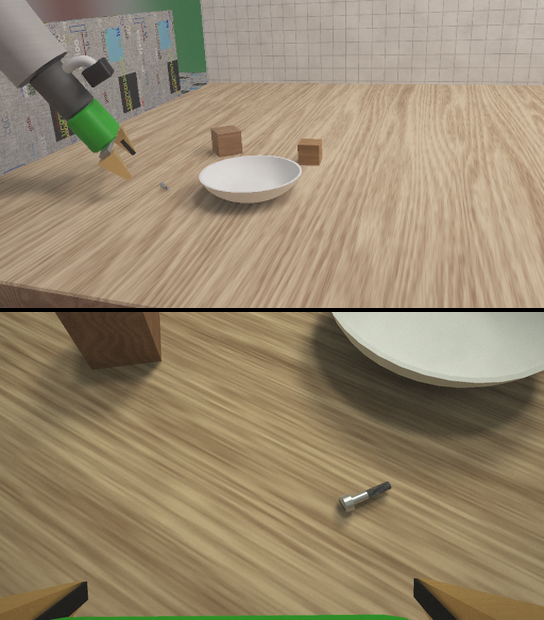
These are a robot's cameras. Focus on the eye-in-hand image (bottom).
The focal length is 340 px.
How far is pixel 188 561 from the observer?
0.139 m

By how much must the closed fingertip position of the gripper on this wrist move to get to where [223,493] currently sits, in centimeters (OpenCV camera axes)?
(-1.4, -2.9, 4.0)

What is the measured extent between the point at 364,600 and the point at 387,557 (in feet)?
0.068

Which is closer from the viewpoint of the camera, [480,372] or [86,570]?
[86,570]

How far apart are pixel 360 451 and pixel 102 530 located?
0.123m

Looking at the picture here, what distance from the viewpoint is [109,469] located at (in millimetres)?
159

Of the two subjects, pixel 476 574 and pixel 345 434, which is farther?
pixel 345 434

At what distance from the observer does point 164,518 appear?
148 millimetres

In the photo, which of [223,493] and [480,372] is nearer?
[223,493]

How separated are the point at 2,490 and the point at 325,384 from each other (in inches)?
6.50

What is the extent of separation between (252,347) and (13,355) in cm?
13.8

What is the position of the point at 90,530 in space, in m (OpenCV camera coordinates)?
(-0.078, 0.028, 0.145)

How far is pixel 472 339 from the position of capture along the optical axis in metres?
0.196

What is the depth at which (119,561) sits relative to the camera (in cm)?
13.9

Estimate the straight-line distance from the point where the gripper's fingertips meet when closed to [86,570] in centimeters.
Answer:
7.2

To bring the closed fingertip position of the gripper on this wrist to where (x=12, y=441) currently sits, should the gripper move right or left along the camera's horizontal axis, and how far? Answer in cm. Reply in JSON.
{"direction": "left", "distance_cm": 12.0}

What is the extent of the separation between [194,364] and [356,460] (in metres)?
0.105

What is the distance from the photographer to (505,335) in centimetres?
19.3

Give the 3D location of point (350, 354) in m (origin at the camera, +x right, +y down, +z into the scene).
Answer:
(0.046, -0.065, 0.196)

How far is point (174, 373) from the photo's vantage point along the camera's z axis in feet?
0.616

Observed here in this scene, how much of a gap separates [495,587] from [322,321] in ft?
0.548

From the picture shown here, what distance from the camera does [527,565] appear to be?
14.0 centimetres

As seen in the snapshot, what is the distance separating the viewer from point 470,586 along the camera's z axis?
136 mm

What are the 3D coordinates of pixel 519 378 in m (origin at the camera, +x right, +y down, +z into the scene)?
(0.109, -0.039, 0.150)
